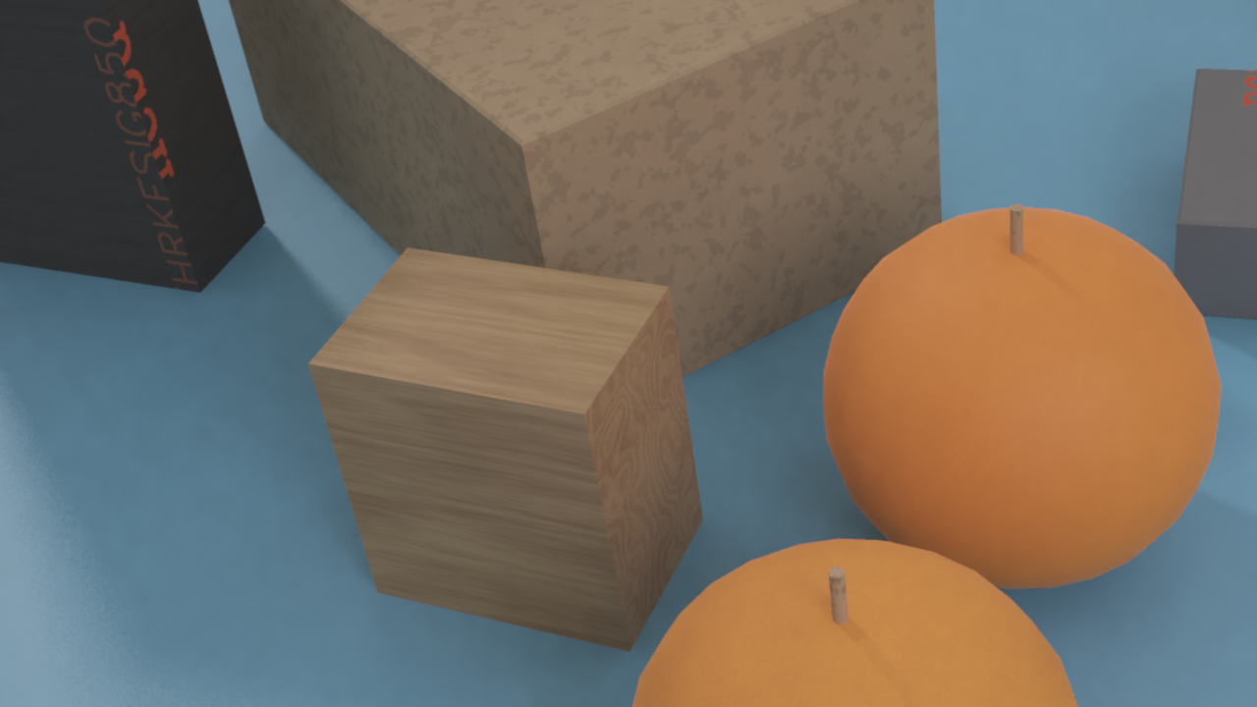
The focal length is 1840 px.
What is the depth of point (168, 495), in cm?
44.9
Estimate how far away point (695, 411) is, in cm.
44.7
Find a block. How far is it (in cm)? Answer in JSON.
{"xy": [515, 442], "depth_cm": 36.1}
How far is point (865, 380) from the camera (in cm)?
36.0
